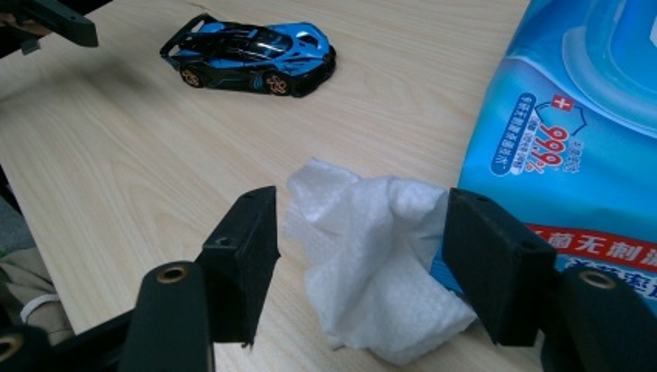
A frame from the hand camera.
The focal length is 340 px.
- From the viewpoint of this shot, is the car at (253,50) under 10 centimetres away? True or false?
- false
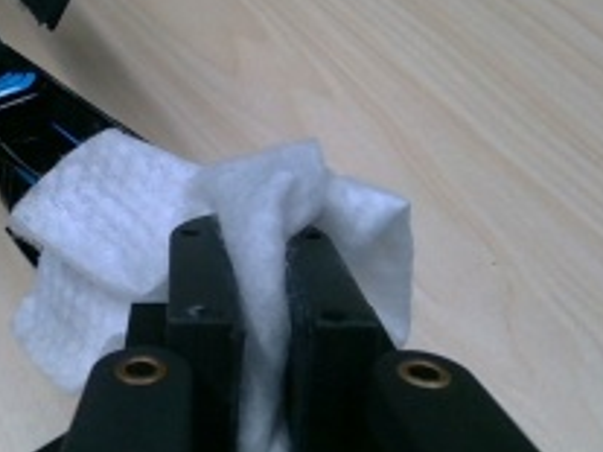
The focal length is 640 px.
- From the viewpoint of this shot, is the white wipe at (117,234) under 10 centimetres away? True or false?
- true
